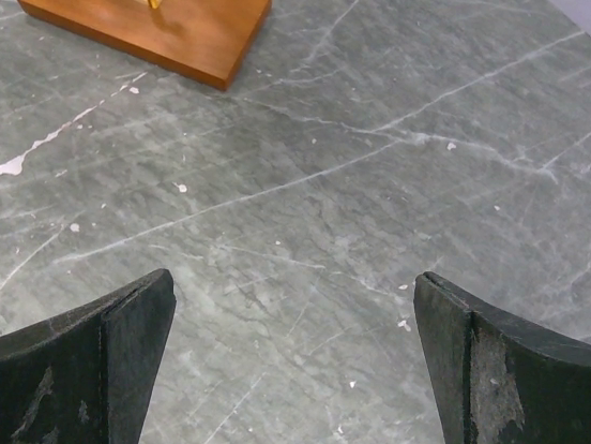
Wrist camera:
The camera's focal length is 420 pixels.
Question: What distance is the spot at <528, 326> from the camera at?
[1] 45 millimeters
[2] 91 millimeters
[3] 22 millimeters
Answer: 2

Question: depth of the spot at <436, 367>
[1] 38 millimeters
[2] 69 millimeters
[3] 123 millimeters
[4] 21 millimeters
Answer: 3

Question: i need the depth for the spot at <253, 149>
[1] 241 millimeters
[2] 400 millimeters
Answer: 2

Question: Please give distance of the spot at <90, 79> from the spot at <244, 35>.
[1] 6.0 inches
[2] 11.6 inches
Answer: 1

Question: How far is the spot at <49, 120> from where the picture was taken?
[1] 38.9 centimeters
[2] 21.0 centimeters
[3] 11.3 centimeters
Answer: 1

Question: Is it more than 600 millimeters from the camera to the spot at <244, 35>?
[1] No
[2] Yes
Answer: 1

